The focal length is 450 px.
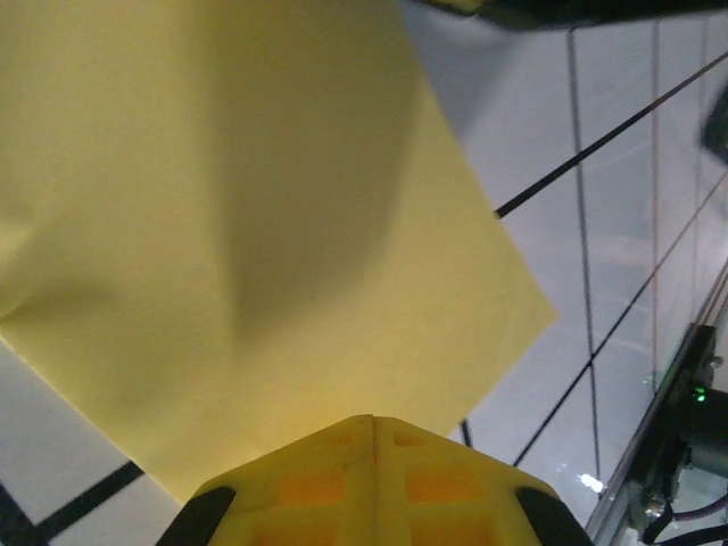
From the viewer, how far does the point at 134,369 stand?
0.246ft

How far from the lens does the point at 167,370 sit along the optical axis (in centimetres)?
7.9

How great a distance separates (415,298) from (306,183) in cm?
4.6

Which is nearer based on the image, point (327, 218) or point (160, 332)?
point (160, 332)

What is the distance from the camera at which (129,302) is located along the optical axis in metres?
0.073

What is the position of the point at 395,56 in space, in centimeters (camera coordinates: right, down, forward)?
(0.8, -5.2, 10.6)

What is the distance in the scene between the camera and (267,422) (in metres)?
0.095

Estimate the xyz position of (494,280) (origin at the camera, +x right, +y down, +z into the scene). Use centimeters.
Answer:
(4.4, 0.2, 14.9)

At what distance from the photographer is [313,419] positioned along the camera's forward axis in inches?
4.07

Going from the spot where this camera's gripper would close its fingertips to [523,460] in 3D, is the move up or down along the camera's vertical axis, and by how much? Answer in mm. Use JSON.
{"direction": "down", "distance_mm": 41}

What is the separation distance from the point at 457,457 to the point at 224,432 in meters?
0.045

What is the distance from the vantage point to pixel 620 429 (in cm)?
27.0

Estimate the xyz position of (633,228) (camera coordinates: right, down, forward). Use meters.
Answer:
(0.145, -0.025, 0.239)

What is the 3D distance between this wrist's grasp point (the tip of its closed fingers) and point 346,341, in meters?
0.023

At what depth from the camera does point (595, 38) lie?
178 mm

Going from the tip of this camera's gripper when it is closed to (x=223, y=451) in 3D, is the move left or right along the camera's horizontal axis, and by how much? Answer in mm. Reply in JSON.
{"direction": "left", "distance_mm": 29}

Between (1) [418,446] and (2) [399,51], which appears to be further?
(2) [399,51]

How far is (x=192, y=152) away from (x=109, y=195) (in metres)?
0.015

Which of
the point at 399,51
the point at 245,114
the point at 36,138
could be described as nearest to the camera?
the point at 36,138

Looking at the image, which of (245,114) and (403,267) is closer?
(245,114)

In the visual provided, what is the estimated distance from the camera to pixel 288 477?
2.80 inches

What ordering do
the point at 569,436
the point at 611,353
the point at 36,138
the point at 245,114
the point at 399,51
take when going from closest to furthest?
the point at 36,138, the point at 245,114, the point at 399,51, the point at 569,436, the point at 611,353

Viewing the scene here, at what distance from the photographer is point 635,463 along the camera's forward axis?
0.980 ft

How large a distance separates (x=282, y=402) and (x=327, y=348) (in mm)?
15

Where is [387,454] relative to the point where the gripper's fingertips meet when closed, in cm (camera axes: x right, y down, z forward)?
(0.3, -0.5, -2.0)

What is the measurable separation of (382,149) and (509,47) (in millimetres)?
65

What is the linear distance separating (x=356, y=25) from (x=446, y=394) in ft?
0.340
